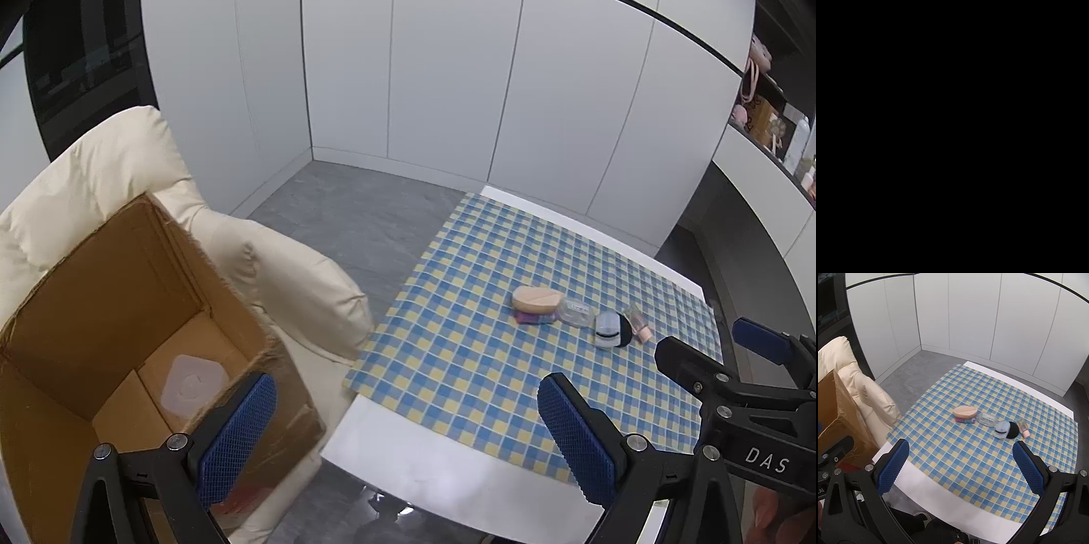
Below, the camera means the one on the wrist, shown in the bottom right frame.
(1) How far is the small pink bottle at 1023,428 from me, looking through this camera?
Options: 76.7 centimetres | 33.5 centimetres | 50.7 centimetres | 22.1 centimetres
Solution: 33.5 centimetres
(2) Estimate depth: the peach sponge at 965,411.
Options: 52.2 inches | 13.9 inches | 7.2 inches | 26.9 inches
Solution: 13.9 inches
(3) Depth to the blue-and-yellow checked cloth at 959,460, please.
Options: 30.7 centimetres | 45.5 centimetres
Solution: 30.7 centimetres
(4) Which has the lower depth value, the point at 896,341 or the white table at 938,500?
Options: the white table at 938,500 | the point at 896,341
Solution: the white table at 938,500
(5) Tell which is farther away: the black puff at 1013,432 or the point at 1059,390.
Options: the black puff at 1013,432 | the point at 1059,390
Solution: the point at 1059,390
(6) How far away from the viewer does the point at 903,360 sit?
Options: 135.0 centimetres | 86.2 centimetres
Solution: 135.0 centimetres
